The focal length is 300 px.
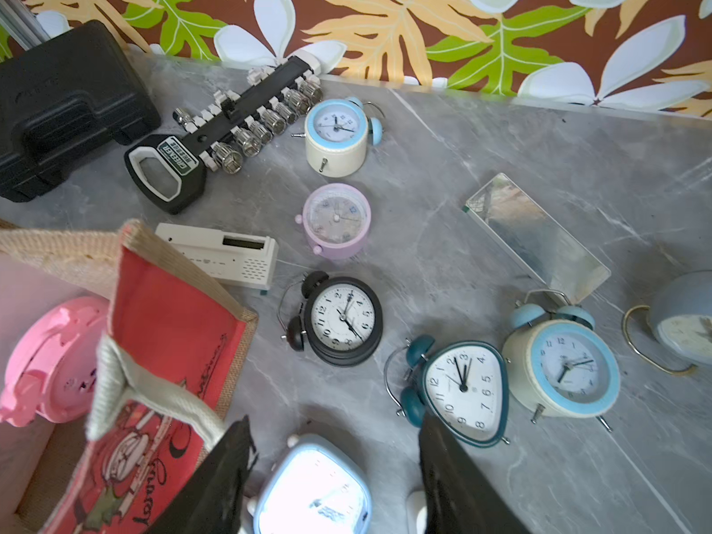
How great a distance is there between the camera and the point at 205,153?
40.3cm

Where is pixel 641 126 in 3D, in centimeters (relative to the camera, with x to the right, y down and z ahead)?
(40.6, -18.9, 47.2)

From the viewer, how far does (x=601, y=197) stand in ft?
1.404

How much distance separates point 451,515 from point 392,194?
0.373m

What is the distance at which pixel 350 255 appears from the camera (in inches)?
14.68

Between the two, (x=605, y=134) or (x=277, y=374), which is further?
(x=605, y=134)

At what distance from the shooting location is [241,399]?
31.9 cm

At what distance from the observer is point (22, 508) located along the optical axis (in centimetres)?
26.6

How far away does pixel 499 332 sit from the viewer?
14.19 inches

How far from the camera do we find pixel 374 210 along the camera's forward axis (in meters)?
0.405

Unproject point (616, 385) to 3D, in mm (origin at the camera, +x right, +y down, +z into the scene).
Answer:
(233, 100, 296)

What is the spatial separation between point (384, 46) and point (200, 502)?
1.793ft

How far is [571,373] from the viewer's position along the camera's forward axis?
1.003ft

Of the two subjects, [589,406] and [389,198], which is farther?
[389,198]

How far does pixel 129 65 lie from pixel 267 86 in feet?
0.645

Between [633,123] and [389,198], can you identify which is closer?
[389,198]

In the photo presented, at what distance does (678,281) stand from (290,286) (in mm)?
400

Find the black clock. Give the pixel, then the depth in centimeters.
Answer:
[343, 321], 31.7 centimeters
